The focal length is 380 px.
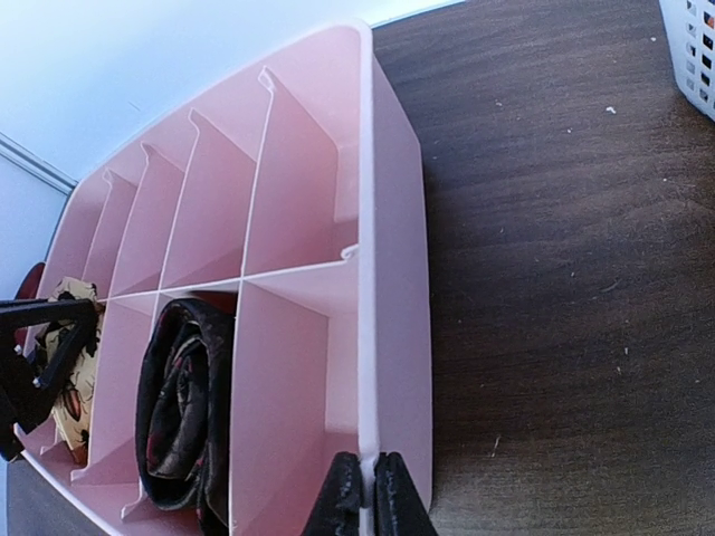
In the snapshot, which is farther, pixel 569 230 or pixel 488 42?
pixel 488 42

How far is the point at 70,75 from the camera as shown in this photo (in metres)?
0.364

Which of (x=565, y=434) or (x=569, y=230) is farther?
(x=569, y=230)

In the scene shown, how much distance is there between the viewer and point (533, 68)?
0.678ft

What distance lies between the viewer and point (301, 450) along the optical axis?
149mm

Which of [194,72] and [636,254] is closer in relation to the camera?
[636,254]

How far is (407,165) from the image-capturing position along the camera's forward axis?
6.50 inches

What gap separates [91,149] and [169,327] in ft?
1.839

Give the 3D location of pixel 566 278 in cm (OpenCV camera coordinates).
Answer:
(9.3, 0.6, 15.6)

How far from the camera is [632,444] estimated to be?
11.6 centimetres

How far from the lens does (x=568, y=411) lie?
0.135 metres

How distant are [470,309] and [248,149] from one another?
16.4 centimetres

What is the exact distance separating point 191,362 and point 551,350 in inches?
5.95

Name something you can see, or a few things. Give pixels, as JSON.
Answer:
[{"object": "rolled dark tie", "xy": [180, 414]}]

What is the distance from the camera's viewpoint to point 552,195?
0.567 ft

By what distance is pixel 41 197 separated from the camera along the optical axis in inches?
21.21

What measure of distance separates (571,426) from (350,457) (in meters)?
0.103

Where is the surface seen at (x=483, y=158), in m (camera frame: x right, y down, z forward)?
(0.067, -0.060, 0.199)
